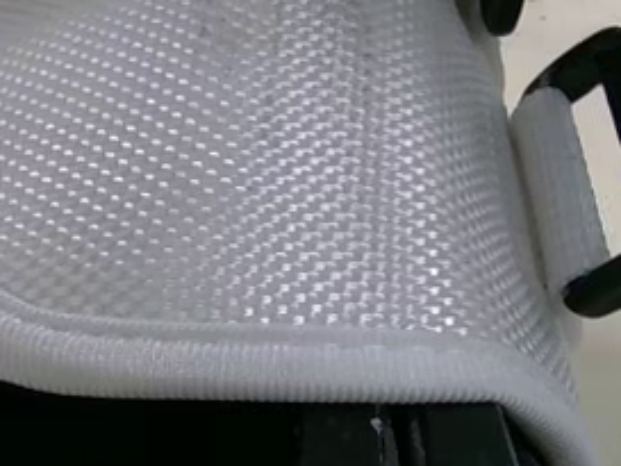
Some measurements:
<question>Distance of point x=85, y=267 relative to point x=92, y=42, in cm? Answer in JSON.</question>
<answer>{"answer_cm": 2.7}</answer>
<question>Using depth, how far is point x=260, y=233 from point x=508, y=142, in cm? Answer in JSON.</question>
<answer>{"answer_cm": 4.1}</answer>
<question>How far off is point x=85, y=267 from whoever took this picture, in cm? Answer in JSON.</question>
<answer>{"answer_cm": 7.5}</answer>
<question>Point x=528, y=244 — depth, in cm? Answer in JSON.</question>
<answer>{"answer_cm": 9.5}</answer>
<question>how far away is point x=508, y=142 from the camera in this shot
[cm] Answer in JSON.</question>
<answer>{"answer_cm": 10.4}</answer>
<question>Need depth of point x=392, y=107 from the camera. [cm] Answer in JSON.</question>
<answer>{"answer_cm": 8.8}</answer>
